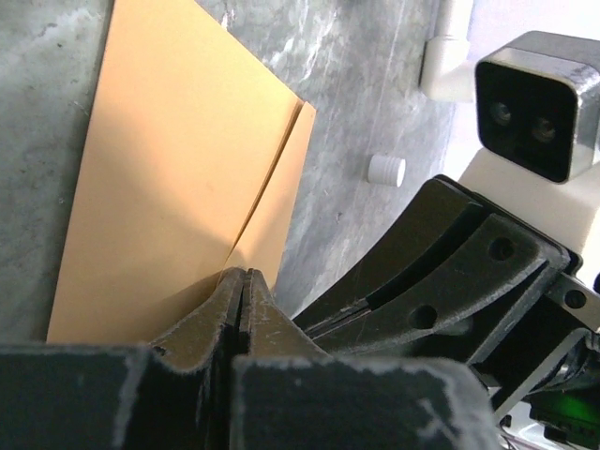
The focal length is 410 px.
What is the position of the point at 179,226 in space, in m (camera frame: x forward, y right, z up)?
(0.116, -0.035, 0.000)

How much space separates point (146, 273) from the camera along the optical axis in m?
0.107

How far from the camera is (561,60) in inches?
5.38

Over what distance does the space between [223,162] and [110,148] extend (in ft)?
0.147

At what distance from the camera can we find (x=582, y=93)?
0.420ft

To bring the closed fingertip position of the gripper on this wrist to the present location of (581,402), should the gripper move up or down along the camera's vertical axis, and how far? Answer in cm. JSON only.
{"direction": "down", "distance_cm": 7.6}

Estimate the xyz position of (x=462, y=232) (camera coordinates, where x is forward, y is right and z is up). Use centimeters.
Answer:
(15.2, 5.8, -0.3)

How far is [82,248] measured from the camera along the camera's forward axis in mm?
87

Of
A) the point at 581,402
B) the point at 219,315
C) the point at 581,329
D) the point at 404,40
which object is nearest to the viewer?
the point at 219,315

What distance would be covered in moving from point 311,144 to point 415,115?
9.13 inches

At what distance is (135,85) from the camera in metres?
0.091

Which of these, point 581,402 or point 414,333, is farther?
point 581,402

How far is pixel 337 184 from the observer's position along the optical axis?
0.775 ft

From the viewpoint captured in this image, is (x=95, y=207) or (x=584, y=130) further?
(x=584, y=130)

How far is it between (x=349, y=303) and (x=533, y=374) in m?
0.067

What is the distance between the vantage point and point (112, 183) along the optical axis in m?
0.091

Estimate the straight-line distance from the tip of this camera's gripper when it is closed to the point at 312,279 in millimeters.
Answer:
93

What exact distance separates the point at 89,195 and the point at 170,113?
32 mm

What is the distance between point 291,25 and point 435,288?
0.108 meters

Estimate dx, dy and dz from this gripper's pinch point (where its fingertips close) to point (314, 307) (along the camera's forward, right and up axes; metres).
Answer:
(0.002, 0.026, -0.012)

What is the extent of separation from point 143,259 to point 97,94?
0.043 m

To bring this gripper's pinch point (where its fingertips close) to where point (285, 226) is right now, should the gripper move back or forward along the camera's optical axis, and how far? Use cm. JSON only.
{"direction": "forward", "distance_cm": 3.5}

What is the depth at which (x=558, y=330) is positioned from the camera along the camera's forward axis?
5.58 inches

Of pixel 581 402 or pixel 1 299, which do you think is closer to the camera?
pixel 1 299

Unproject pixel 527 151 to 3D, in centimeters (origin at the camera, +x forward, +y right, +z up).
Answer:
(15.7, 8.3, 2.7)

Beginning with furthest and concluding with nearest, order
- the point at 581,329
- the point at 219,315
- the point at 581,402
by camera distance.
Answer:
the point at 581,402 > the point at 581,329 > the point at 219,315

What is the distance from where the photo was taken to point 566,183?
15.1 centimetres
